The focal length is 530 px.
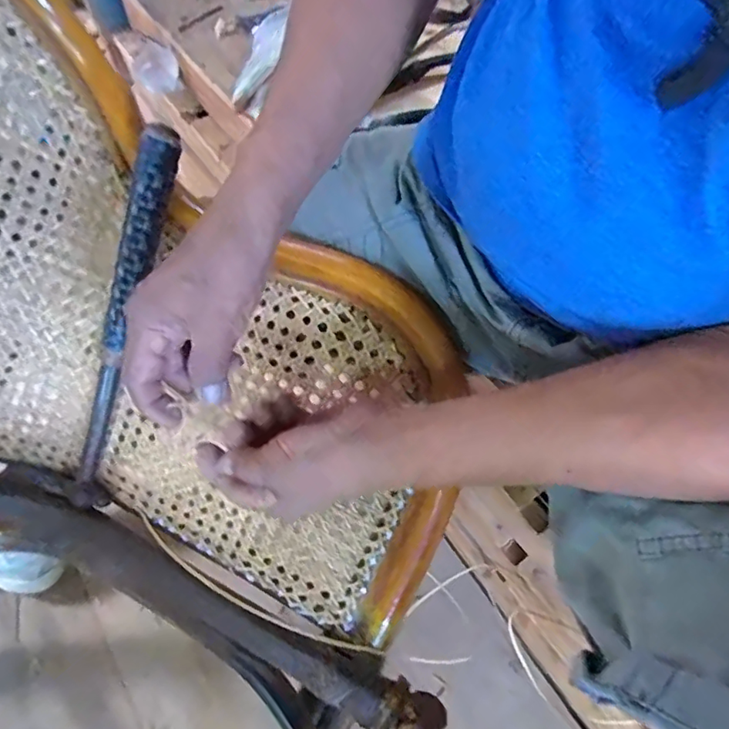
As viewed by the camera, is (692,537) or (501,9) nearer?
(692,537)

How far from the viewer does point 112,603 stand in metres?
0.640

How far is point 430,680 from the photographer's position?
0.599 m

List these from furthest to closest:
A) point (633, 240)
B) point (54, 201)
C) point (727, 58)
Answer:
point (54, 201), point (633, 240), point (727, 58)

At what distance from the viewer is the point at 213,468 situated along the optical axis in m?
0.364

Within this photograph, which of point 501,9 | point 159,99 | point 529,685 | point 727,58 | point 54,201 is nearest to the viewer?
point 727,58

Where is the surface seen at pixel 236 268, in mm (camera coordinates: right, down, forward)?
(-70, -53, 292)

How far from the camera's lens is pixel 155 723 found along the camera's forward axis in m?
0.585

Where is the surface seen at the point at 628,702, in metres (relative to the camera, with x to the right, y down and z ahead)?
(0.115, 0.148, 0.233)

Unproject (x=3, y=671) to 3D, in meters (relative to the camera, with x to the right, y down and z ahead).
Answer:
(-0.397, 0.338, 0.587)

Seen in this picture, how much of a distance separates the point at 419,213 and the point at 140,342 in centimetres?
21.0

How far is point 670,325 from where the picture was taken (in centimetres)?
27.8

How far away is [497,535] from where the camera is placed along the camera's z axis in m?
0.525

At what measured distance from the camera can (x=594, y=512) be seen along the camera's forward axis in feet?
1.035

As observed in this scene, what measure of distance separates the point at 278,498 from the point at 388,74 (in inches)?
10.58

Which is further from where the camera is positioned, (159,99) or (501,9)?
(159,99)

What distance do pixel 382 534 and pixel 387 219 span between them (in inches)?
9.21

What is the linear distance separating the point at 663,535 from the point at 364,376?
21.1cm

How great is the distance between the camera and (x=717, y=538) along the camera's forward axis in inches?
9.66

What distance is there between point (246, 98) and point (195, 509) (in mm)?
442

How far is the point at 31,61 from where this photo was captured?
399 mm

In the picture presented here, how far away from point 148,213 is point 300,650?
0.353 meters
